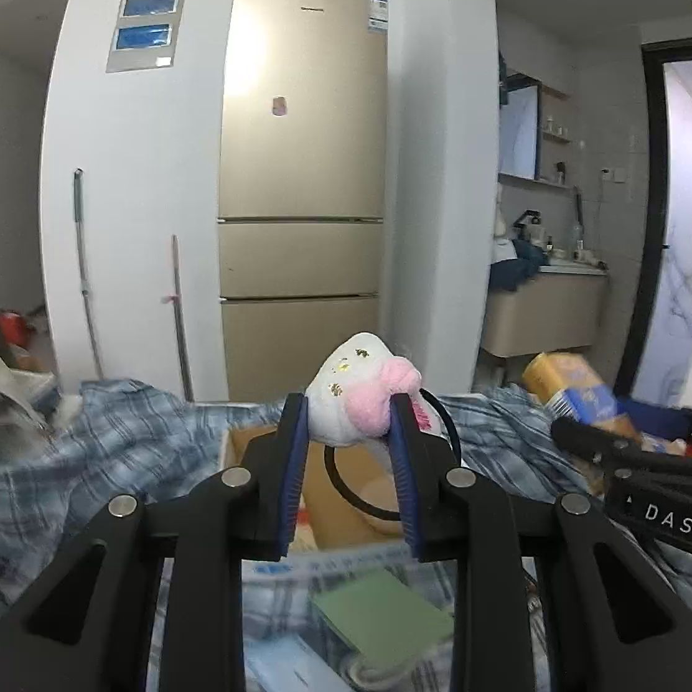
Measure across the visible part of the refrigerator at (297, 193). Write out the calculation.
Real size: about 51.3 cm
Opposite edges: (219, 191), (384, 196)
Size in the image = sqrt((384 - 219)^2 + (196 - 191)^2) = 165 px
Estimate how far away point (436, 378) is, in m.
1.541
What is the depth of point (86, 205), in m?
1.365
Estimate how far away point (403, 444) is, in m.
0.088
